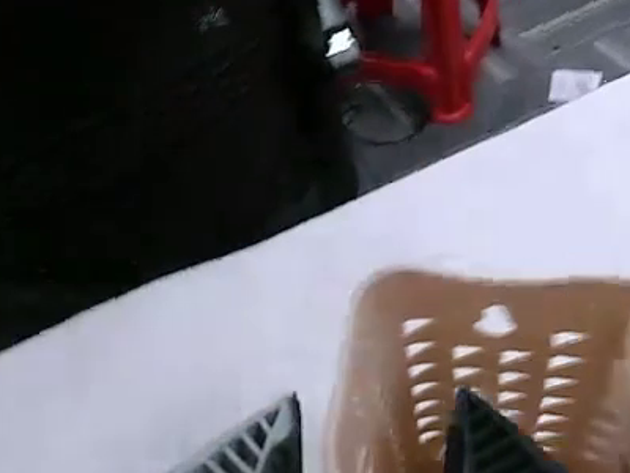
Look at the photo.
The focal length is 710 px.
In this picture, how far from the camera is pixel 558,405? Answer in m. Leave out the unit. 0.264
From this vantage point, how far off is pixel 68,372? Answer in m. Leave out the unit. 0.418
Tell me the distance from the camera to pixel 448,221. Answer in m. Leave out the unit. 0.418
Estimate, in the real 3D scene, the distance from pixel 98,440 to pixel 449,73. Answer in m. Leave out the unit. 1.154
